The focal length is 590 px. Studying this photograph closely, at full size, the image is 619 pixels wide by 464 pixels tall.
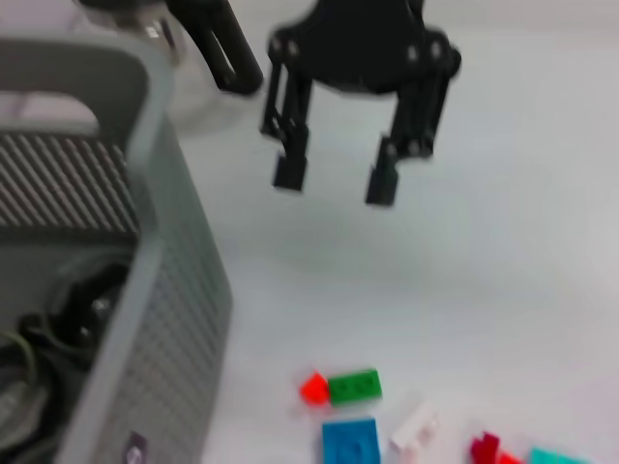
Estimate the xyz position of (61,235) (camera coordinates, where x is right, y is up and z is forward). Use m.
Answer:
(-0.173, 0.000, 0.426)

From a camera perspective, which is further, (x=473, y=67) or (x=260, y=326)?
(x=473, y=67)

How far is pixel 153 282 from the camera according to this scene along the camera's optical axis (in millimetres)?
239

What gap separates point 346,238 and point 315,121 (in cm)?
12.5

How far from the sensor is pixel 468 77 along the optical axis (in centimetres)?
51.2

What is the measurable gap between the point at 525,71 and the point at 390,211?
0.189m

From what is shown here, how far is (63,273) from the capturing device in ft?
1.265

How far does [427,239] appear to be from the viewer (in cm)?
42.2

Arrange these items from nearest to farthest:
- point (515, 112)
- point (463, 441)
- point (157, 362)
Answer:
point (157, 362), point (463, 441), point (515, 112)

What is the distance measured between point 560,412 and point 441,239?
135mm

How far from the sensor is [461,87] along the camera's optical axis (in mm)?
506

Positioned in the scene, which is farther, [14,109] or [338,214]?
[14,109]

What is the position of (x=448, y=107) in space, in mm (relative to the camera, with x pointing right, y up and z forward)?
(121, 107, 494)

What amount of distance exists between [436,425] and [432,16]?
391mm

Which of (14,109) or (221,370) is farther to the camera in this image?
(14,109)

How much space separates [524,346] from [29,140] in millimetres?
323

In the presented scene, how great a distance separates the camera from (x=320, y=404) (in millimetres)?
361

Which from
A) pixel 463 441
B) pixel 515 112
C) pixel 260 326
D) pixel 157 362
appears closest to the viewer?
pixel 157 362

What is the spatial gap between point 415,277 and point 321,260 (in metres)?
0.067

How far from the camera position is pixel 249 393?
0.372 metres

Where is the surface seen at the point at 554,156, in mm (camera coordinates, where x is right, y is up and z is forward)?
(192, 61, 454)

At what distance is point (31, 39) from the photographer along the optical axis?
11.15 inches

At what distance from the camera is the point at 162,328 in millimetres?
274
